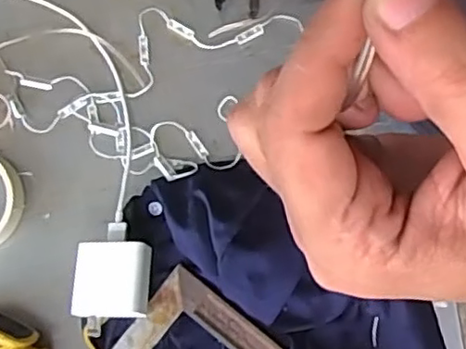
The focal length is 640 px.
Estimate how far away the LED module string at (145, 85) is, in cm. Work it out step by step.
Edge pixels: (10, 105), (301, 23)
Actual size ≈ 26.4 cm
Apparent size = √((301 − 10)² + (105 − 23)²) = 302 px
Depth = focal length × actual size ÷ apparent size = 640 × 26.4 ÷ 302 = 55.9 cm
